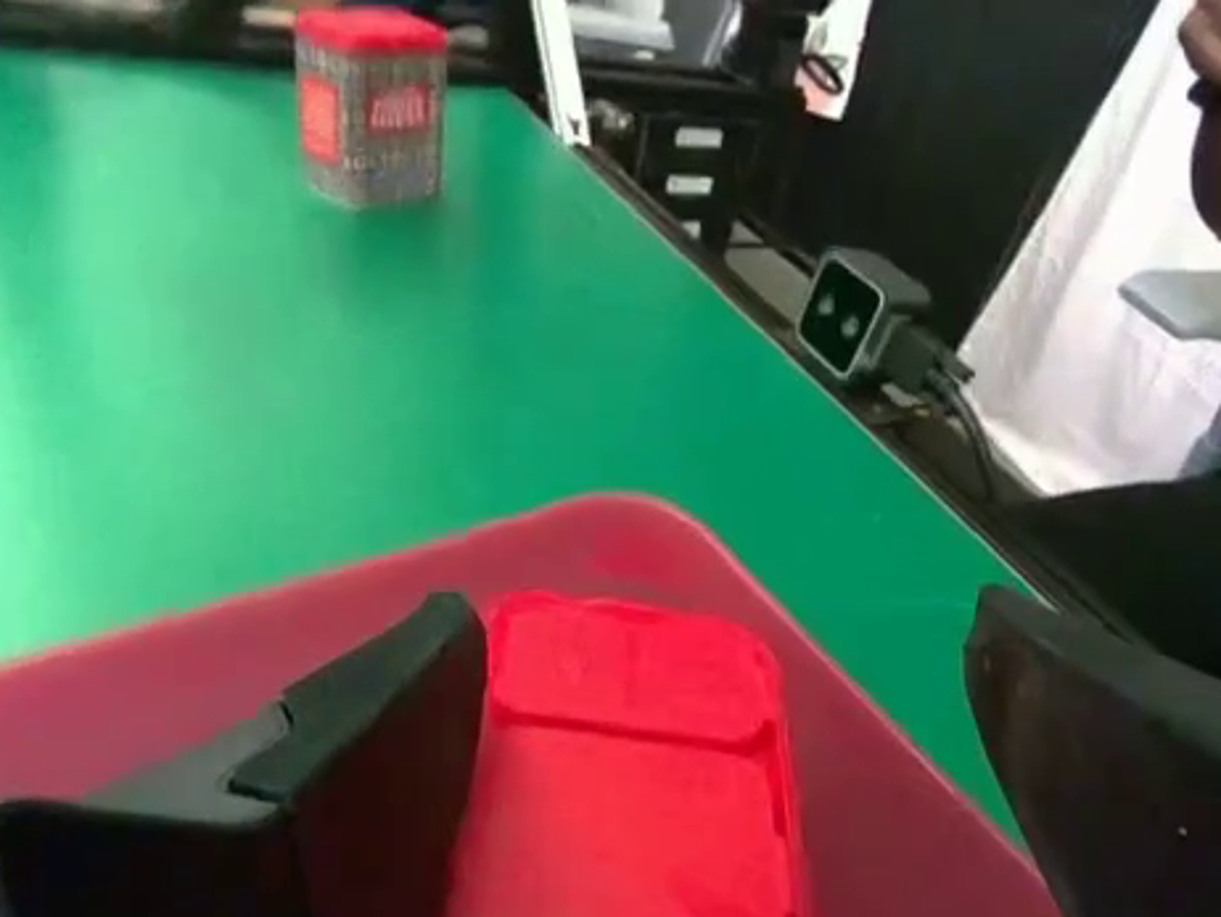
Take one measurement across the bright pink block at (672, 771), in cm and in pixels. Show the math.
Actual size ≈ 3.8 cm
Endpoints: (474, 771), (791, 771)
Apparent size = 791 − 474 = 317 px
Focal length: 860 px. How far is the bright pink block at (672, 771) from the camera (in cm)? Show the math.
Distance = focal length × actual size ÷ apparent size = 860 × 3.8 ÷ 317 = 10.3 cm
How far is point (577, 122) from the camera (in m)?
0.623
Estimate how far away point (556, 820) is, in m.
0.093
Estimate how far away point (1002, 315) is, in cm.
174.8
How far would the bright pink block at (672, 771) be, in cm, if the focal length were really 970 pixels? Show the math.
Distance = focal length × actual size ÷ apparent size = 970 × 3.8 ÷ 317 = 11.6 cm
